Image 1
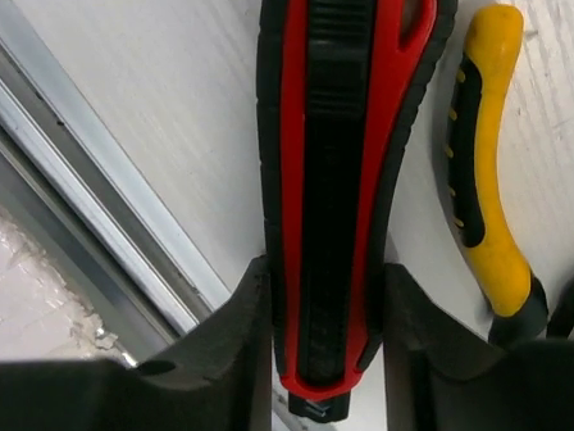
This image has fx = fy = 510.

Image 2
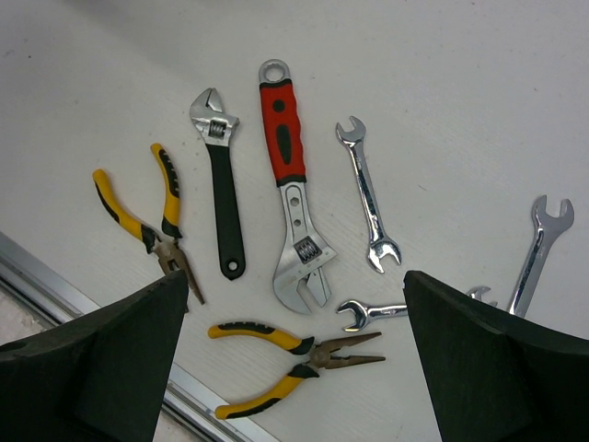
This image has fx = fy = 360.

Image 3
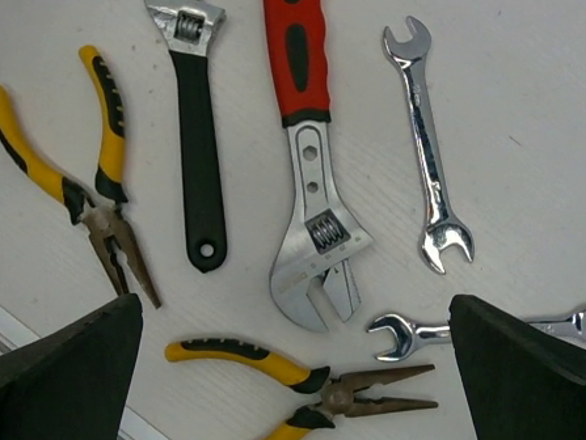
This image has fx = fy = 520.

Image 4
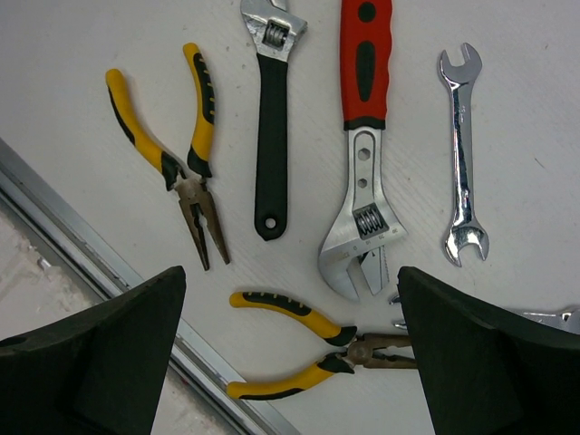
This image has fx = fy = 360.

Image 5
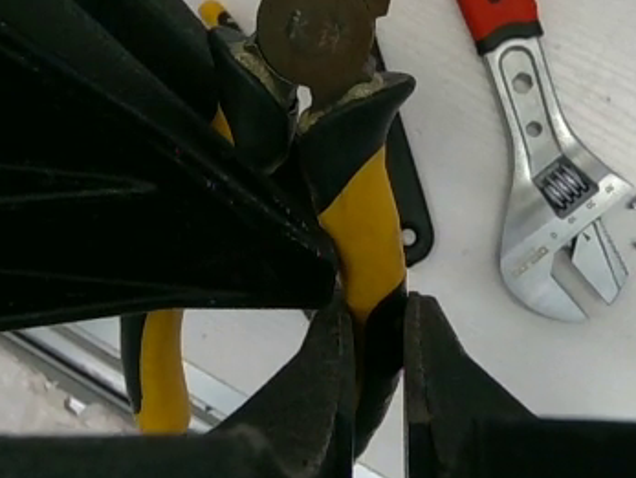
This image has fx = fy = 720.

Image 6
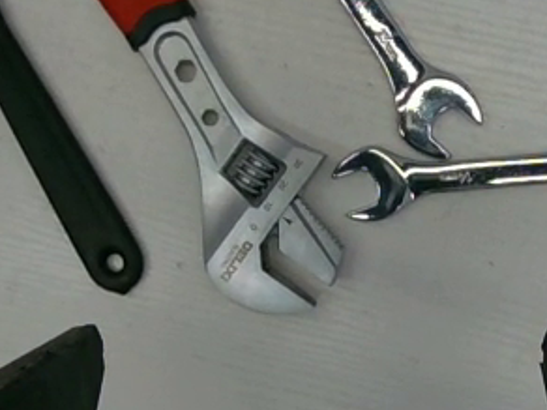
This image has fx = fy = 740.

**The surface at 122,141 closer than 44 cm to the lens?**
yes

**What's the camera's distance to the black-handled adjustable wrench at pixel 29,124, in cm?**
30.4 cm

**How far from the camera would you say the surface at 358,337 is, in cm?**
29.4 cm

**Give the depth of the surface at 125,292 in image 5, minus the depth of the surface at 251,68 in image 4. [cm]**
-13.8 cm

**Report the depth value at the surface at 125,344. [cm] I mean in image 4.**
9.7 cm

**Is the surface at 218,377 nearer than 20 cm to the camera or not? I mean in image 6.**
no

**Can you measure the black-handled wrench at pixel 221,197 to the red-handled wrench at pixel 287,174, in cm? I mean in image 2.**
6.7 cm

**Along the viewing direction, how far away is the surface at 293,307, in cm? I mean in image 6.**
28.7 cm

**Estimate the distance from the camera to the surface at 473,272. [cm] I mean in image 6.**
28.4 cm

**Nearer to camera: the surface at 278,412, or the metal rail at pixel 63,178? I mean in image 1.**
the metal rail at pixel 63,178

